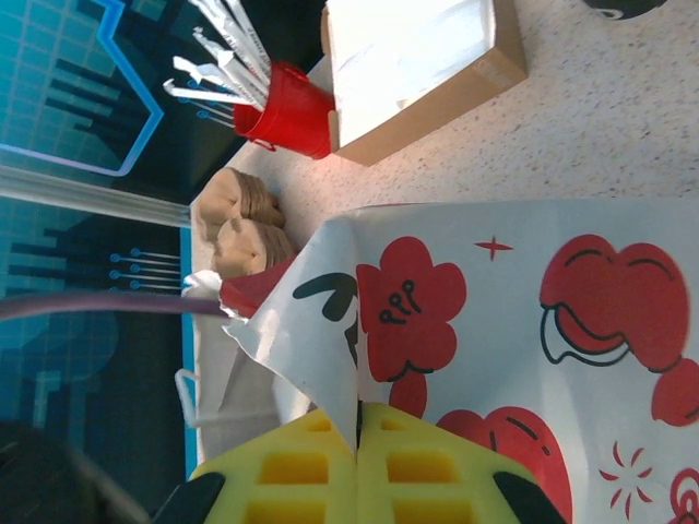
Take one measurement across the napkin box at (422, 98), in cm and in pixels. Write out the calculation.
True span ≈ 21.0 cm
Edge pixels: (339, 155), (519, 32)
Span in pixels = √((519 − 339)² + (155 − 32)²) = 218 px
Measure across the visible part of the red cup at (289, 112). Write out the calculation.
True span ≈ 10.3 cm
Edge pixels: (271, 150), (307, 78)
Span in pixels = √((307 − 271)² + (150 − 78)²) = 80 px
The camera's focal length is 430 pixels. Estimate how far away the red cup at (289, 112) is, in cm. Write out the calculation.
Distance from the camera = focal length × true span ÷ span in pixels = 430 × 10.3 ÷ 80 = 55.4 cm
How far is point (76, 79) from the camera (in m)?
0.62
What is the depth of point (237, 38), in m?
0.44
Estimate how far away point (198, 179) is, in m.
0.91
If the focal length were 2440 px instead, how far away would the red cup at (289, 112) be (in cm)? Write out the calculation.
Distance from the camera = focal length × true span ÷ span in pixels = 2440 × 10.3 ÷ 80 = 314.1 cm
